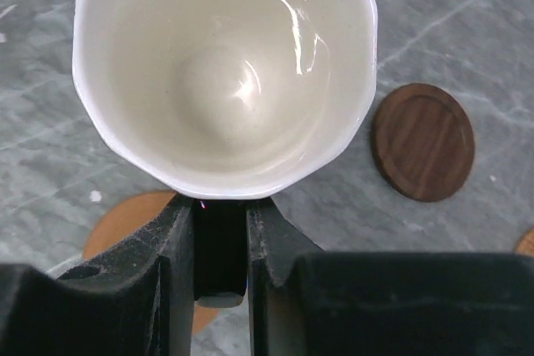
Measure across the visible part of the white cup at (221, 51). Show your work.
Physical size ≈ 8.1 cm
Edges: (73, 51), (375, 51)
Size in pixels = 375 - 73 = 302 px
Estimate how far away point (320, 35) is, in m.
0.131
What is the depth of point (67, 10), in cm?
26.9
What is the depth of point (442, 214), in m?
0.322
